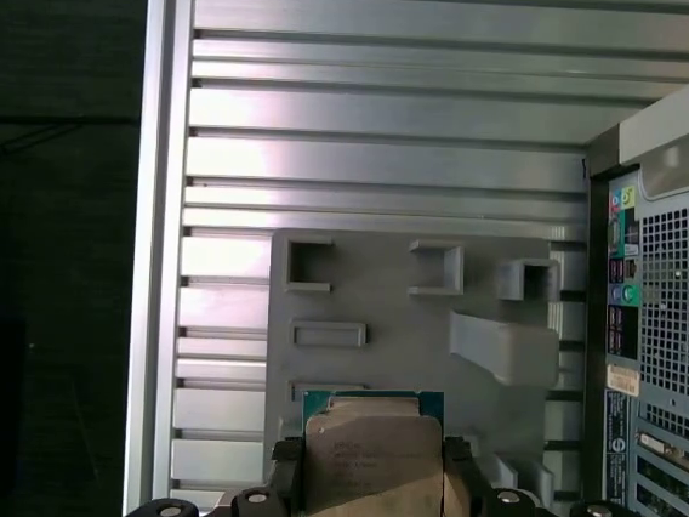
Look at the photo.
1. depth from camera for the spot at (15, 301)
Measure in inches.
47.8 in
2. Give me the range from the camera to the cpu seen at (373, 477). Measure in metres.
0.147 m
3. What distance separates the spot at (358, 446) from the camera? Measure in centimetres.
14.8 cm
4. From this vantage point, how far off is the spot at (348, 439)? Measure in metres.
0.149 m
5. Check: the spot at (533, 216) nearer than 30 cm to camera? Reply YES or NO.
NO
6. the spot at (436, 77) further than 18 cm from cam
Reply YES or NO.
YES
